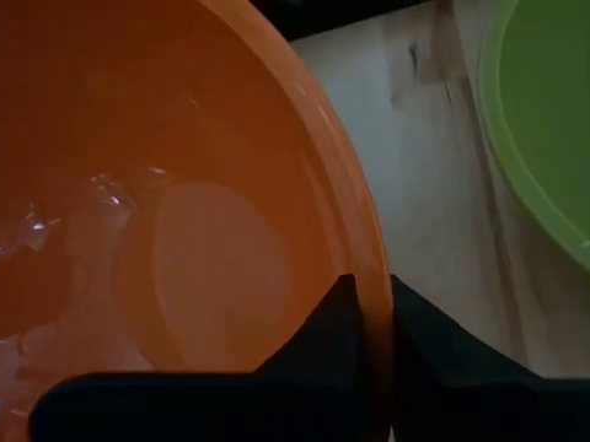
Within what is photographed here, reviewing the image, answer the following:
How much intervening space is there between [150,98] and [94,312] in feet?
0.27

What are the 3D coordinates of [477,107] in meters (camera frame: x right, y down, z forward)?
(0.101, -0.063, 0.214)

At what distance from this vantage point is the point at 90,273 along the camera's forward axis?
0.16 meters

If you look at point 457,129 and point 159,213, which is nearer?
point 159,213

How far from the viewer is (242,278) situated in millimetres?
136

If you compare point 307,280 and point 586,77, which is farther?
point 586,77

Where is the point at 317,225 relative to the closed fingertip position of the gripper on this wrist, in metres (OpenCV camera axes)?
(-0.013, -0.018, 0.009)

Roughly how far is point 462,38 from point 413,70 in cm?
3.5

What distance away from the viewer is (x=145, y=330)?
14.9 cm

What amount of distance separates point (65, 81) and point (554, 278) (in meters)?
0.21

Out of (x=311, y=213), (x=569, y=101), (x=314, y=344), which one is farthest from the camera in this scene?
(x=569, y=101)

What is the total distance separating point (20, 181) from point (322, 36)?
0.21 meters

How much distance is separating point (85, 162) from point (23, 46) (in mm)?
40

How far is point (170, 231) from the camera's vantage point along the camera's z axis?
0.480 feet

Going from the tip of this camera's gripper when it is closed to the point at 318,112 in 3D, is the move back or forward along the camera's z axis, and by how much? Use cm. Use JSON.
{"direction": "back", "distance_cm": 2.2}

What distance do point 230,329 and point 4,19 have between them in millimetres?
120

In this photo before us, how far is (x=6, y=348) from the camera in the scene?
153mm

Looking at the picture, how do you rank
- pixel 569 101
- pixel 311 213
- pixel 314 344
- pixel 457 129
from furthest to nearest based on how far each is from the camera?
pixel 457 129, pixel 569 101, pixel 311 213, pixel 314 344

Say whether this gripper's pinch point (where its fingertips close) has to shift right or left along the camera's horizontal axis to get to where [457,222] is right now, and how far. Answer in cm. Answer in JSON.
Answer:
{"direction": "right", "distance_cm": 6.2}

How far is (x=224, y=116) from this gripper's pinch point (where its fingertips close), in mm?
69

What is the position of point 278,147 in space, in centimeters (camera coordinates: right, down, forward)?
(-0.5, -2.2, 12.0)

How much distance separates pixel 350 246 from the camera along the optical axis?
0.09 metres

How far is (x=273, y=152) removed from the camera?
0.12 m

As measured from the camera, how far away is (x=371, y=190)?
0.22m

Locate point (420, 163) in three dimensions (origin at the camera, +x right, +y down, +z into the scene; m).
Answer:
(0.069, -0.031, 0.215)

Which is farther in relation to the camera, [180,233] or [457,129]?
[457,129]

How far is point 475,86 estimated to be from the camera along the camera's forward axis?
0.720 ft
